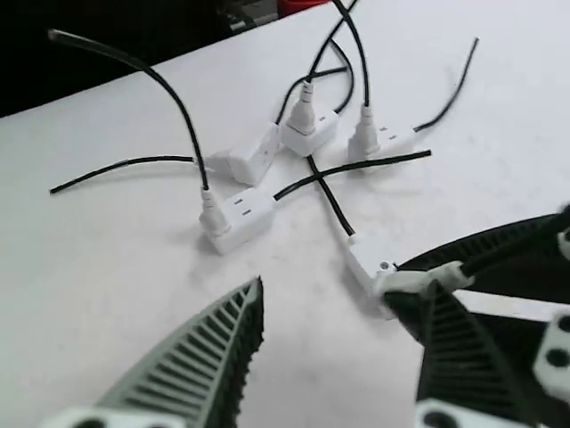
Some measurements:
| the white outlet socket @ <367, 262>–pixel <452, 64> distance | 24.9 cm |
| d(the white table @ <108, 268>, the white plug @ <418, 282>) | 23.3 cm |
| pixel <433, 26> / pixel <92, 290> distance | 41.7 cm |
| line length pixel <225, 402> to pixel <460, 66> | 40.0 cm |
| lens-to-white plug @ <418, 282> distance | 14.9 cm |
| pixel <318, 400> / pixel <346, 327> distance | 4.6 cm |
| camera depth of the white table @ <108, 268> | 29.6 cm |
| depth to the white outlet socket @ <367, 262> | 25.8 cm |
